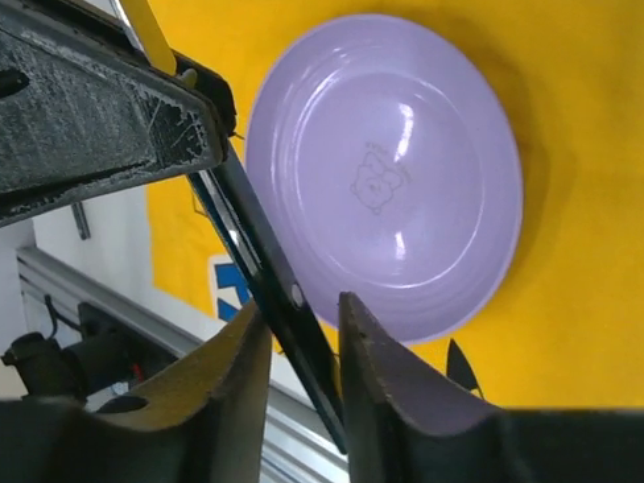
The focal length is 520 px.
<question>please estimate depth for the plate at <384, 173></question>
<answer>32.5 centimeters</answer>
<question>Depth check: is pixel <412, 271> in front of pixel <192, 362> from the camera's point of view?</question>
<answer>no</answer>
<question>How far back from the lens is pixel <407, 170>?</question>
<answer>31.4 centimeters</answer>
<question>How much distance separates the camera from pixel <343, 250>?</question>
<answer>36.2 centimeters</answer>
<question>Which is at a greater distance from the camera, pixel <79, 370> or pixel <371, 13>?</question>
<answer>pixel <79, 370></answer>
